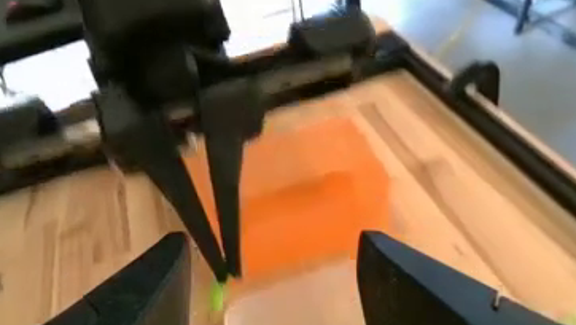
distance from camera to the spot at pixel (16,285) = 52.5 cm
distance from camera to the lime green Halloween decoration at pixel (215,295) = 48.0 cm
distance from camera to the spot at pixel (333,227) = 47.7 cm
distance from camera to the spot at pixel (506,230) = 49.3 cm
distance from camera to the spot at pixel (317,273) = 40.2 cm
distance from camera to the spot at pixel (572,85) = 213.9 cm
